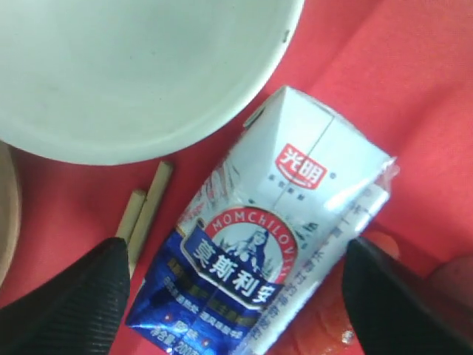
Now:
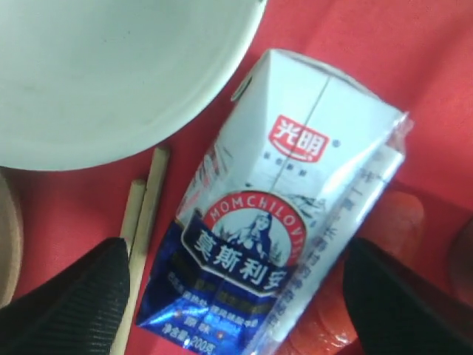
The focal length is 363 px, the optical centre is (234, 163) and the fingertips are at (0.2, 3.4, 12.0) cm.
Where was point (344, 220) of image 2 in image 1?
[332, 246]
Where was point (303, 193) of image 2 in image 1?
[299, 216]
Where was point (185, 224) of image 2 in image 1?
[186, 232]
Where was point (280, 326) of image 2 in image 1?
[262, 340]
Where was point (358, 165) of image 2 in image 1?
[349, 198]
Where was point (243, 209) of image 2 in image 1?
[244, 223]
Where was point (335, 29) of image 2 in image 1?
[336, 79]
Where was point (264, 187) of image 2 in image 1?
[265, 206]
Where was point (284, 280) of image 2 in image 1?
[272, 296]
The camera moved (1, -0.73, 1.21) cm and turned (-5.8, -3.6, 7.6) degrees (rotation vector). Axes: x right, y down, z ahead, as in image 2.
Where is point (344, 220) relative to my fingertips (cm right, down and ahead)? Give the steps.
In image 1: (332, 246)
Lens distortion: small
Without the rotation = (332, 246) rotated by (5.8, 3.6, -7.6) degrees = (363, 194)
Shift in y = 194 - 220 = -26 px
Pixels from centre = 194 - 163 = 31 px
Depth = (focal length * move down - pixels from centre * move ahead) / shift = (363 * (-0.73) - 31 * 1.21) / (-26) = (-264.99 - 37.51) / (-26) = -302.5 / (-26) = 11.6 cm
Right of the camera = (x - centre x) * depth / focal length = (344 - 234) * 11.6 / 363 = 3.5 cm
Down from the camera = (y - centre y) * depth / focal length = (220 - 163) * 11.6 / 363 = 1.8 cm
From the fingertips = (right, down, depth) - fingertips = (3.5, 1.8, 11.6) - (0.2, 3.4, 12.0) = (3.3, -1.6, -0.4) cm
Would closing now pinch that exact spot? maybe
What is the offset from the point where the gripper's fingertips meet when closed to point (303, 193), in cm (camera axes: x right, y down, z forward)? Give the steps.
In image 1: (299, 216)
Lens distortion: small
Without the rotation = (299, 216) rotated by (5.8, 3.6, -7.6) degrees = (326, 169)
Shift in y = 169 - 193 = -24 px
Pixels from centre = 169 - 163 = 6 px
Depth = (focal length * move down - pixels from centre * move ahead) / shift = (363 * (-0.73) - 6 * 1.21) / (-24) = (-264.99 - 7.26) / (-24) = -272.25 / (-24) = 11.3 cm
Right of the camera = (x - centre x) * depth / focal length = (303 - 234) * 11.3 / 363 = 2.1 cm
Down from the camera = (y - centre y) * depth / focal length = (193 - 163) * 11.3 / 363 = 0.9 cm
From the fingertips = (right, down, depth) - fingertips = (2.1, 0.9, 11.3) - (0.2, 3.4, 12.0) = (1.9, -2.5, -0.7) cm
Would closing now pinch that exact spot? no
